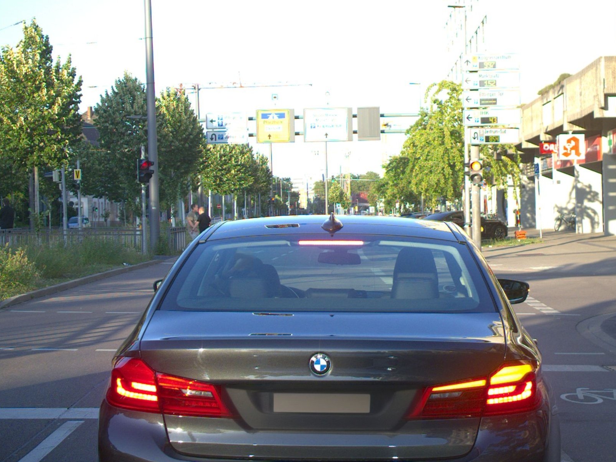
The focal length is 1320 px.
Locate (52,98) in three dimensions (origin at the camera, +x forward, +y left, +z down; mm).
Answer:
(34155, 6606, -3403)

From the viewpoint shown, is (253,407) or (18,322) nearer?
(253,407)

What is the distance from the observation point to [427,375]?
4.48 meters

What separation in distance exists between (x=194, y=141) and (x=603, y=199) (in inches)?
767

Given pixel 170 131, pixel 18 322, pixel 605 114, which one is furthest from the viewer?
pixel 605 114

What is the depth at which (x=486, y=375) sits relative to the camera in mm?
4503

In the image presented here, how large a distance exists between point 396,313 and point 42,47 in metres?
31.4

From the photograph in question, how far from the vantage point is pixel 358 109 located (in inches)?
2950

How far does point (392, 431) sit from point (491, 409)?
0.37 m

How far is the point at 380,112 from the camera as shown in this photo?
7479 centimetres

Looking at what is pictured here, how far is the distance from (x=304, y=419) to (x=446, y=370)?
520 millimetres

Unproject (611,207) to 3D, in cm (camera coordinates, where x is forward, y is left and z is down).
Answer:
(6224, -1433, -110)

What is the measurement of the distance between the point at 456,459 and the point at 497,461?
0.14 m

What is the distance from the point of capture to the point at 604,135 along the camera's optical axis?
58.7 m

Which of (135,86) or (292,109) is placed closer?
(135,86)

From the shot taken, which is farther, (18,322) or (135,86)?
(135,86)

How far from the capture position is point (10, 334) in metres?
15.7

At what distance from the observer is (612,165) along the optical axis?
204 ft

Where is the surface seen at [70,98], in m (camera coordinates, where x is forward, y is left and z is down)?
(34.05, 6.14, -3.39)

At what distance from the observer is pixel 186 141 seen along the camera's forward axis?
203ft

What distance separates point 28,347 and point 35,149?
21657mm

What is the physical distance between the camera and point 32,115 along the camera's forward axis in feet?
113

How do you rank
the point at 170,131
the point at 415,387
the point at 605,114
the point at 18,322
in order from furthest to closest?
the point at 605,114 > the point at 170,131 > the point at 18,322 > the point at 415,387
